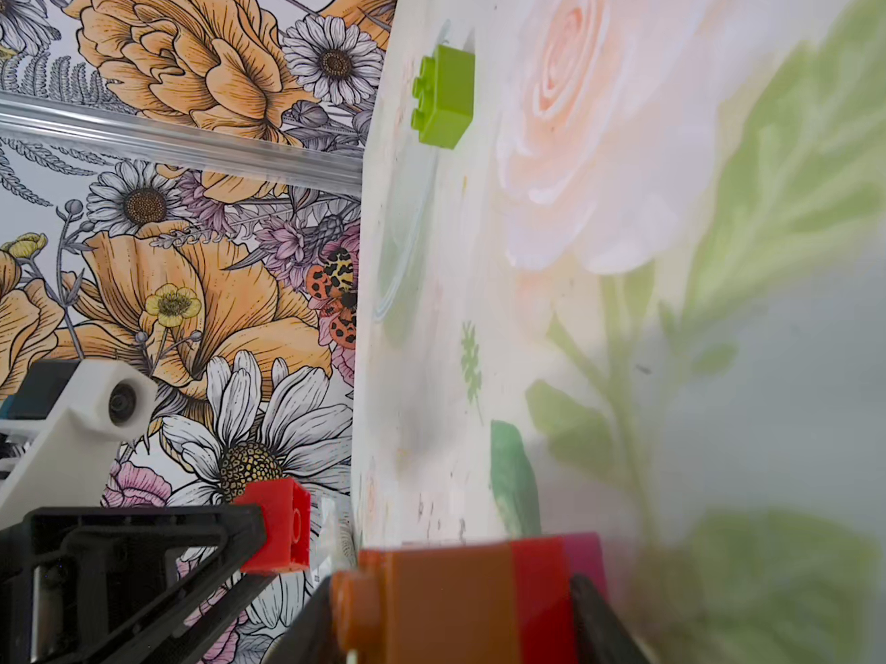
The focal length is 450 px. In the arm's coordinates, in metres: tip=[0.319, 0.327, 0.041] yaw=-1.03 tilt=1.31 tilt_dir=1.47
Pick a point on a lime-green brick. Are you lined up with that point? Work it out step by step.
Lime-green brick: at (446, 80)
Going straight down, the gripper lands at: (605, 572)
Gap right in the picture ≈ -0.092 m
Gap up in the picture ≈ 0.179 m
Picture right, in the arm's axes = (cos(yaw), sin(yaw)) = (cos(-1.03), sin(-1.03)) = (0.515, -0.857)
Picture up, in the arm's axes = (-sin(yaw), cos(yaw)) = (0.857, 0.515)
Move = gap right × picture right + gap up × picture up = -0.092 × (0.515, -0.857) + 0.179 × (0.857, 0.515) = (0.106, 0.171) m
New position = tip + move = (0.319, 0.327) + (0.106, 0.171) = (0.425, 0.498) m
Length of the move = √(0.106² + 0.171²) = 0.201 m
Lined up (within 0.02 m)? 0.201 ≥ 0.02, so no
